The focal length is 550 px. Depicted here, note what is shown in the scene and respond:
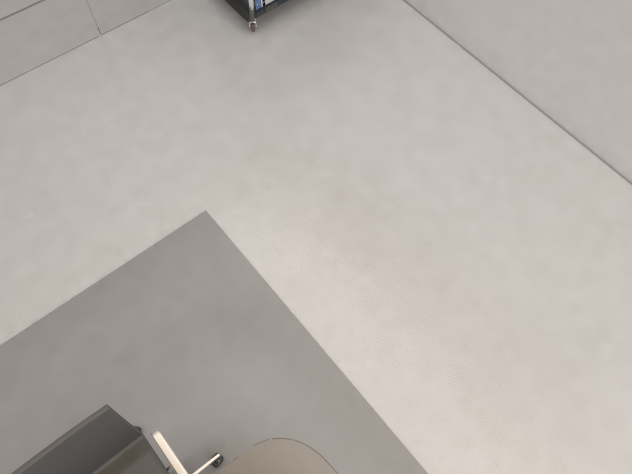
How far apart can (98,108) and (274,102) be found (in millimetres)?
1097

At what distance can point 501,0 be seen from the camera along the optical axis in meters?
3.29

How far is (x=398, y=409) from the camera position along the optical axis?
8.73ft

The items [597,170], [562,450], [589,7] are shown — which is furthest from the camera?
[597,170]

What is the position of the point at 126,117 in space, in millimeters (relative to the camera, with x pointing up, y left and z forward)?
(739, 1170, 3386)

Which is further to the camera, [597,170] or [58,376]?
[597,170]

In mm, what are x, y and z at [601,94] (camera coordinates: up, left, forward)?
(810, -1626, 3118)

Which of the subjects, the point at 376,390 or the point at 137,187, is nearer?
the point at 376,390

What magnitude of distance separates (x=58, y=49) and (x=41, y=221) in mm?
1239

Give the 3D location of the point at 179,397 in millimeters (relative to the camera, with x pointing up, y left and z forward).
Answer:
(-774, 657, 2644)

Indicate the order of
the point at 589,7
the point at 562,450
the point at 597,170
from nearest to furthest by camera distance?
the point at 562,450 → the point at 589,7 → the point at 597,170

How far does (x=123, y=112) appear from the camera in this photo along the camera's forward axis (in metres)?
3.40

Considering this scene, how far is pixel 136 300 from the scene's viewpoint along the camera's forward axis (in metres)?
2.85

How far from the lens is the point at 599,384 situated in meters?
2.75

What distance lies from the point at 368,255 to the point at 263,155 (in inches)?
35.2

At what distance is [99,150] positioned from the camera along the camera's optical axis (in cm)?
327

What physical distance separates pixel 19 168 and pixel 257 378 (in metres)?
1.88

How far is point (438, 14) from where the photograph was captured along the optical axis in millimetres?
3760

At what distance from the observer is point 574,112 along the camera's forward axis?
333 centimetres

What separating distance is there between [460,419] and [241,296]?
1256mm

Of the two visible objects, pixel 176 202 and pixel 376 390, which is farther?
pixel 176 202

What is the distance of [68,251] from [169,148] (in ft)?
2.73

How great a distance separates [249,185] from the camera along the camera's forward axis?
10.5 feet
